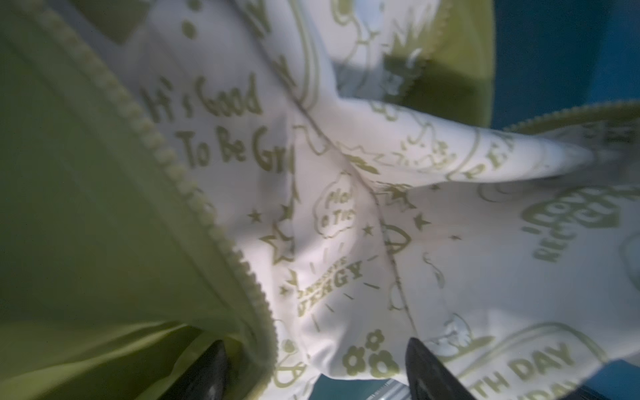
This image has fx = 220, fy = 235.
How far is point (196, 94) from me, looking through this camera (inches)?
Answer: The depth is 2.7 in.
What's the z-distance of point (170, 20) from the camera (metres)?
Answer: The camera is 0.060 m from point (170, 20).
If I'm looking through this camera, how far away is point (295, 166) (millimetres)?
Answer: Roughly 90 mm.
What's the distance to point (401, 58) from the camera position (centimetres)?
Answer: Roughly 10.5 cm from the viewpoint.
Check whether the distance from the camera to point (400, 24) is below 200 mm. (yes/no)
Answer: yes
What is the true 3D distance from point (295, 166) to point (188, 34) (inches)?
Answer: Just about 1.9 in.
